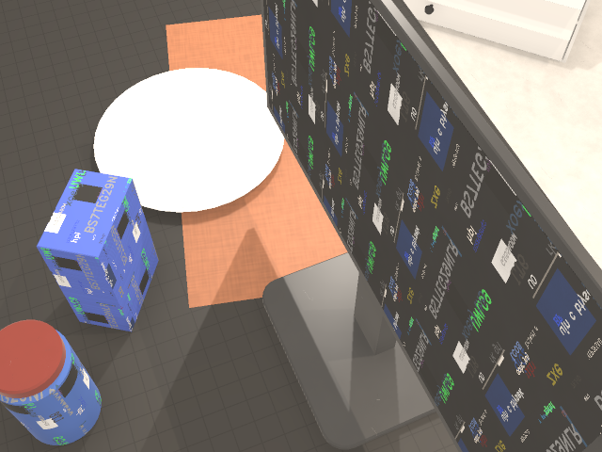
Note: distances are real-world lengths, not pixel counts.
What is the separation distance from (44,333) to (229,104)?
1.551 feet

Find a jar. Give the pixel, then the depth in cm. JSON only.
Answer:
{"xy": [46, 383], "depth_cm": 65.1}

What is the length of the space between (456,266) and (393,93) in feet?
0.413

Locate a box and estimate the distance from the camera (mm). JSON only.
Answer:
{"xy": [101, 249], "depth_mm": 703}

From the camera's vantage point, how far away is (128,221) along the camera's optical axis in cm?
76.3

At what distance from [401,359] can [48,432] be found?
15.01 inches

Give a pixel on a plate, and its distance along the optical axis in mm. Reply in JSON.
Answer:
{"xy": [189, 138], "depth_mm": 996}

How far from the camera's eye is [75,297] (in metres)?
0.786

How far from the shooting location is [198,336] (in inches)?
32.72

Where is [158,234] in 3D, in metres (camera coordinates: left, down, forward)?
(0.182, 0.010, 0.912)

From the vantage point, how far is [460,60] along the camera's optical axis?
207.2cm

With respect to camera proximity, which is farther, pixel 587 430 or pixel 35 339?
pixel 35 339

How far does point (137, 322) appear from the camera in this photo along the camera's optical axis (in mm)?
842

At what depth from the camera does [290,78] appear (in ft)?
2.339

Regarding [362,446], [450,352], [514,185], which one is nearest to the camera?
[514,185]

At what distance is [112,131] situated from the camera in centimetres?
99.3

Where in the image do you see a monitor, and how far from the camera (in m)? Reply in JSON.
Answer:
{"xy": [423, 250], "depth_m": 0.534}

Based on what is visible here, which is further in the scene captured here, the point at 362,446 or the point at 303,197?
the point at 303,197

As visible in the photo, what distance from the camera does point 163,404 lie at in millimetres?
785

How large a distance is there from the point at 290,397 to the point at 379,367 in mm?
105

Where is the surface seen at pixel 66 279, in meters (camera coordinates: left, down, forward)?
(0.247, 0.056, 0.753)
